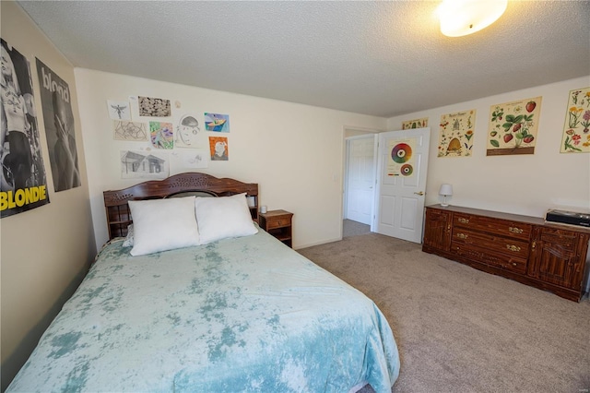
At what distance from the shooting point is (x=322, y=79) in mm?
2346

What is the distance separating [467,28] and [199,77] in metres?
2.25

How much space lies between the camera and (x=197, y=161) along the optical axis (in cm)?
266

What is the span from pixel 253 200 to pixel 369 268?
1.76m

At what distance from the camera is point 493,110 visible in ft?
9.65

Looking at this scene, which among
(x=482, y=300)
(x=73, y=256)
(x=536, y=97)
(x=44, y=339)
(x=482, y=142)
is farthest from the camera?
(x=482, y=142)

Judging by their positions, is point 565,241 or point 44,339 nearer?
point 44,339

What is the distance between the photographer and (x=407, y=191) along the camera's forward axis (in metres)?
3.84

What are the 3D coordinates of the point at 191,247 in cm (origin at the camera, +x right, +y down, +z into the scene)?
(-90, 44, 191)

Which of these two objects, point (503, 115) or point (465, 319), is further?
point (503, 115)

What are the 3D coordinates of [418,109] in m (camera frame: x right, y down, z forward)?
(2.03, -1.44, 3.63)

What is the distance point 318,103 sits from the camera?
326cm

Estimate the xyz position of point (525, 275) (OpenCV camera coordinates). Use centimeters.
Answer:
(256, 88, 245)

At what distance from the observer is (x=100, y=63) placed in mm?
2002

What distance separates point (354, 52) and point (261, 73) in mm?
909

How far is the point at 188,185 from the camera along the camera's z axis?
2.51 m

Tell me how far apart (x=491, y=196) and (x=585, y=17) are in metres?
2.21

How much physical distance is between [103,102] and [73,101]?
9.0 inches

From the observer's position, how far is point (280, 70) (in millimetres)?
2123

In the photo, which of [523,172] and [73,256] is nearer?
[73,256]

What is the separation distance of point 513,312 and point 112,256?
3.46m

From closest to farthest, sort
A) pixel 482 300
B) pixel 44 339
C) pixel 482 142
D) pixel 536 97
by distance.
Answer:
pixel 44 339 < pixel 482 300 < pixel 536 97 < pixel 482 142

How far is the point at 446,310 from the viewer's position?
2.03 metres
